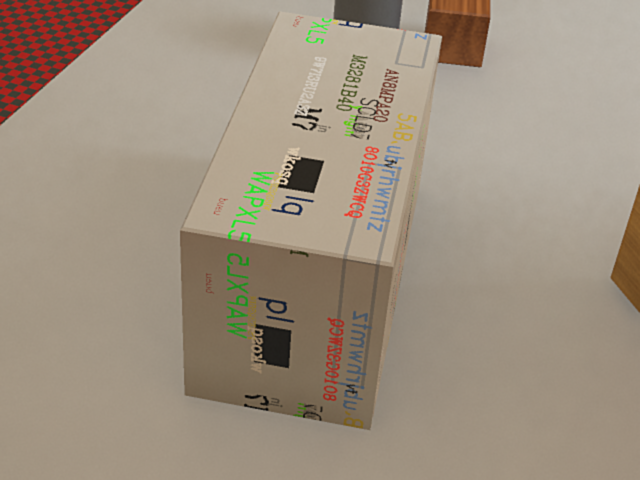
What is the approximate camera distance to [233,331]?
0.335m

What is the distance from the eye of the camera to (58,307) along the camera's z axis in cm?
38.7

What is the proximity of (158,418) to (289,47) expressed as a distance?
0.448 feet

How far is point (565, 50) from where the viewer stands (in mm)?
542

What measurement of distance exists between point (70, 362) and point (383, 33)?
0.160m

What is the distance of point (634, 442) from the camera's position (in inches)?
14.03

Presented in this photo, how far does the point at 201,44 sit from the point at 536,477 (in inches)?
10.86

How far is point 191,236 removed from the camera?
31.4 cm

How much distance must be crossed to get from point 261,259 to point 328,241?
20mm

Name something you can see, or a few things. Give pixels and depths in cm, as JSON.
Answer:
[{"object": "cube", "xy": [460, 29], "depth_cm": 51.2}]

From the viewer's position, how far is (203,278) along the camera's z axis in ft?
1.061

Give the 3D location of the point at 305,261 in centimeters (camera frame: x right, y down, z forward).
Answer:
(-0.4, 0.6, 31.2)

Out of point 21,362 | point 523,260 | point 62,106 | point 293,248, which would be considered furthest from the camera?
point 62,106

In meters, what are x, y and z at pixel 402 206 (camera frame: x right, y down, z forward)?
(0.024, -0.010, 0.326)

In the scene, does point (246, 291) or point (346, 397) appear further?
point (346, 397)

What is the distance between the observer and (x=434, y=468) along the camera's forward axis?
34.3 cm

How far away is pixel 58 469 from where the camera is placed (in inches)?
13.17

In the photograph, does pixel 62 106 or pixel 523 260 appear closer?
pixel 523 260
